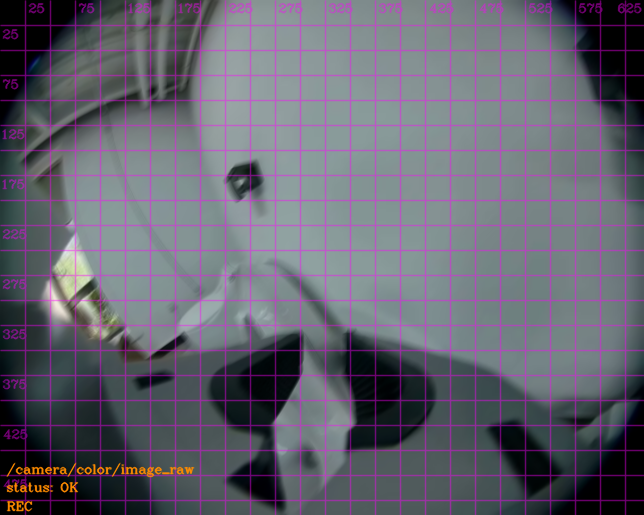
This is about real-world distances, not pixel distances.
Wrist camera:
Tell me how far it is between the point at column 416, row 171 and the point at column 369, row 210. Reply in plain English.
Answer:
roughly 0.133 meters
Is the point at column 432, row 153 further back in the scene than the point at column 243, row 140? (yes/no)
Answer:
no
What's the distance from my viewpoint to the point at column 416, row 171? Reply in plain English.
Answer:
0.229 meters.
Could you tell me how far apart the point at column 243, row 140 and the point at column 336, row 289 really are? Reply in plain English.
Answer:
I get 0.777 meters.
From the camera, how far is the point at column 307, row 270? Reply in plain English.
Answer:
Around 0.684 meters.
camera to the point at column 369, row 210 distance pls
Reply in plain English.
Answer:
Looks like 0.339 meters.
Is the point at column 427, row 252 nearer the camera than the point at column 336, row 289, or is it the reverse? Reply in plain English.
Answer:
The point at column 427, row 252 is nearer.
